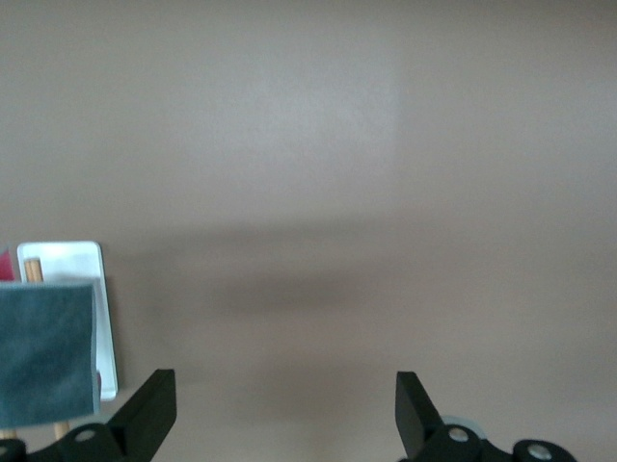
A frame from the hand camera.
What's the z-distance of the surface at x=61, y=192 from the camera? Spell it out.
Fifty centimetres.
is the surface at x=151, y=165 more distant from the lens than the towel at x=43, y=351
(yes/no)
Yes.
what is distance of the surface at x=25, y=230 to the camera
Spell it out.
Fifty-one centimetres.
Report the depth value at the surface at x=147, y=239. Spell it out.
Fifty-two centimetres.
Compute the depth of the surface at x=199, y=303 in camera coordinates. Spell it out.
Fifty-five centimetres.
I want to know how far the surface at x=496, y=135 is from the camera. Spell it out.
Fifty-three centimetres.
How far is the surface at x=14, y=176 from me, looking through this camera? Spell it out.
Forty-nine centimetres.
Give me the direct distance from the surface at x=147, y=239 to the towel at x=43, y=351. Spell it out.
Eighteen centimetres.
